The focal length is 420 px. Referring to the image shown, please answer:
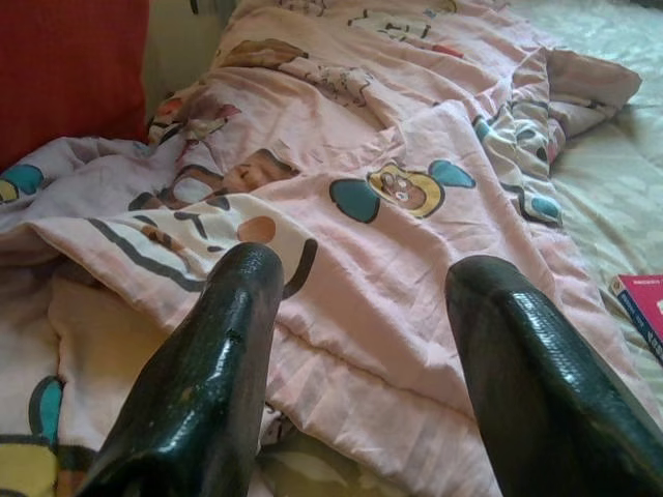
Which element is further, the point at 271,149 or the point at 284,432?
the point at 271,149

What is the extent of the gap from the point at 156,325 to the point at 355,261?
0.157 m

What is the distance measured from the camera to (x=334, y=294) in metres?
0.303

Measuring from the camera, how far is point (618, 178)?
508 millimetres

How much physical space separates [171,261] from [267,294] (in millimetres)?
194

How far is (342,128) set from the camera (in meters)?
0.541

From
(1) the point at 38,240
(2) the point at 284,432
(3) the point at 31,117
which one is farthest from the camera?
(3) the point at 31,117

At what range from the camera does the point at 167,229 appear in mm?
288

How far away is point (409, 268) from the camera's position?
341 millimetres

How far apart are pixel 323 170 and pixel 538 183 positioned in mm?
233

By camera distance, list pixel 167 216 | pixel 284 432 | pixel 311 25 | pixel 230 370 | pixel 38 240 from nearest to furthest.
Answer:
pixel 230 370
pixel 38 240
pixel 284 432
pixel 167 216
pixel 311 25

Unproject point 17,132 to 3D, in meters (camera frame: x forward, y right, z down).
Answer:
(0.392, -0.298, -0.111)

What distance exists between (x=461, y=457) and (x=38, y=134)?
48.3cm

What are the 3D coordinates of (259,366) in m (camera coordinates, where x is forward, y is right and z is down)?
(0.079, -0.014, 0.022)

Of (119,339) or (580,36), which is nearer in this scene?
(119,339)

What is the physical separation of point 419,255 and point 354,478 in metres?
0.178

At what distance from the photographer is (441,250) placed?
353 mm

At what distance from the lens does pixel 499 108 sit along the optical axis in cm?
52.3

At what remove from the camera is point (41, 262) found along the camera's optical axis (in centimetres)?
23.8

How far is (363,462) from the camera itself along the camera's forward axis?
24.9cm

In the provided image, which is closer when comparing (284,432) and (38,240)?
(38,240)

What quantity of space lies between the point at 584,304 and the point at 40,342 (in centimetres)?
37.4

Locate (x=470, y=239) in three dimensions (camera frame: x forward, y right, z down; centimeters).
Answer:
(36.9, 12.3, -0.8)
